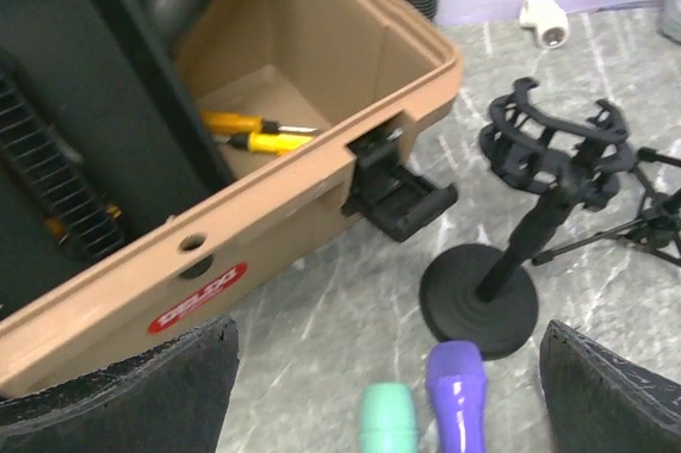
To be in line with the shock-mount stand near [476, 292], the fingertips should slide six centimetres right.
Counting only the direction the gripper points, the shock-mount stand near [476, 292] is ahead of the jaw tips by nineteen centimetres.
